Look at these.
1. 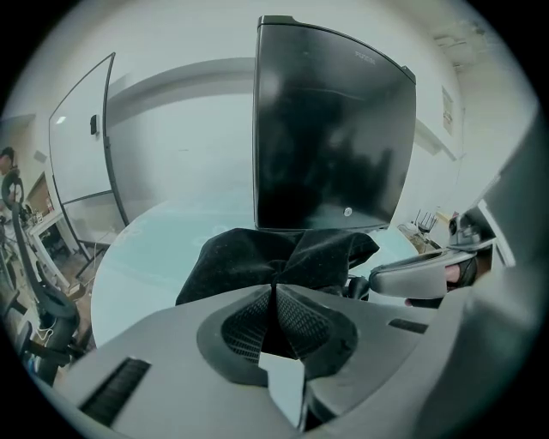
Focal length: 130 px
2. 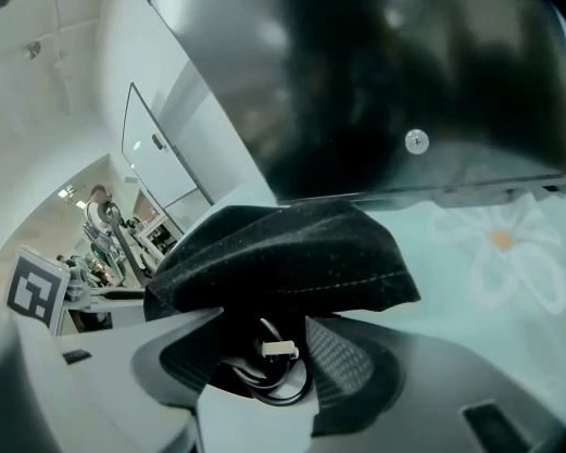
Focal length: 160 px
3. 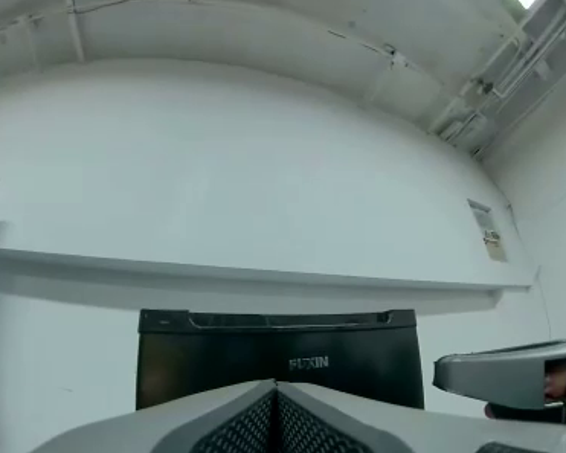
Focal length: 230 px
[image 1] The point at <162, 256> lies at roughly 9 inches from the camera.
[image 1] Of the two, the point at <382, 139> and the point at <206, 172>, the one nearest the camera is the point at <382, 139>.
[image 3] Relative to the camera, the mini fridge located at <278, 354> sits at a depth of 9 inches.
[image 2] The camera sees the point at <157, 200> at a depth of 63 inches.
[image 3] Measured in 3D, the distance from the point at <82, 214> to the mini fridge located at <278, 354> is 36 inches.
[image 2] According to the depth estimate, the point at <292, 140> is 7 inches from the camera.
